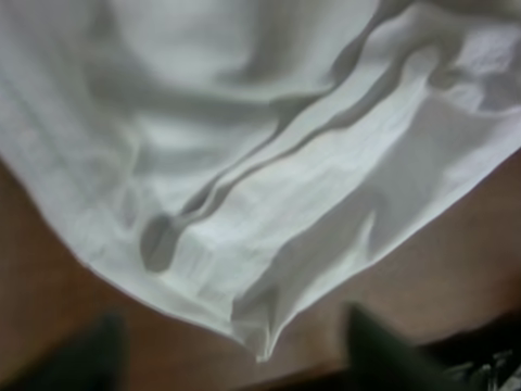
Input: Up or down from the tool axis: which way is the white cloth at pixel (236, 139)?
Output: up
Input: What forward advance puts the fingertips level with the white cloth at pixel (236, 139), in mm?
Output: 51
